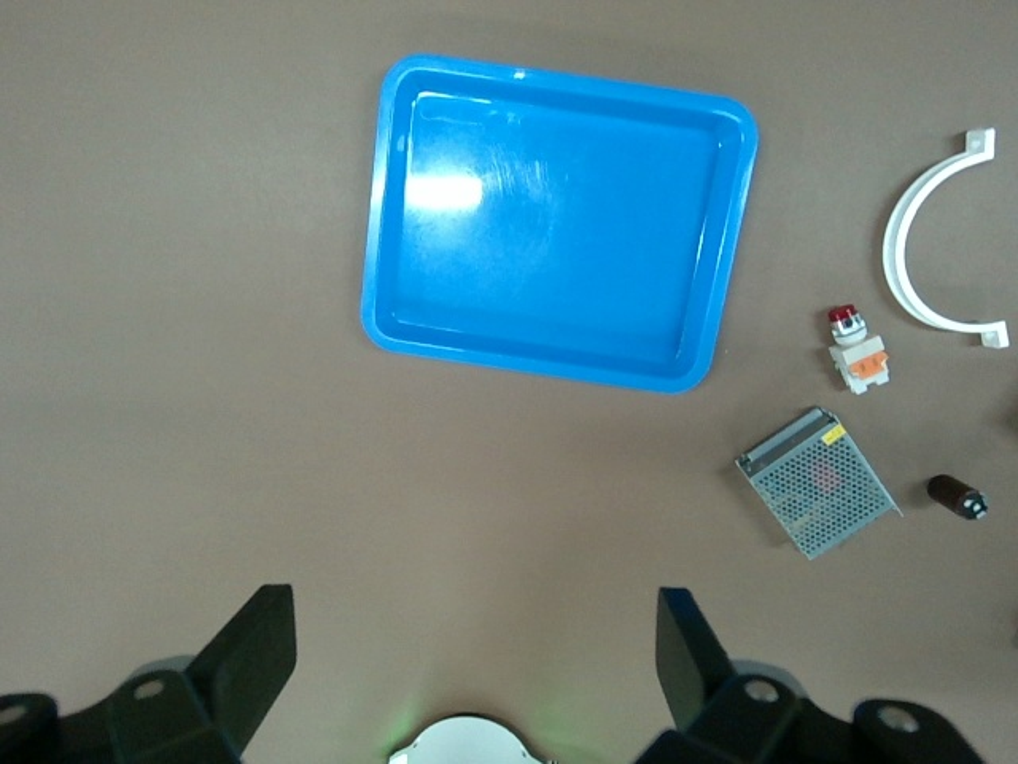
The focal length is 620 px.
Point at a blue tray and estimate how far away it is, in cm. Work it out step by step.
Pixel: (557, 214)
Opposite edges: (371, 197), (734, 250)
Apparent size = sqrt((734 - 371)^2 + (250 - 197)^2) = 367 px
Real size ≈ 33.2 cm
Depth = focal length * real size / apparent size = 620 * 33.2 / 367 = 56.1 cm
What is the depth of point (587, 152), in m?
0.566
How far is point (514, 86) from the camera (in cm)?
53.2
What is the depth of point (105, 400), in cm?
63.3
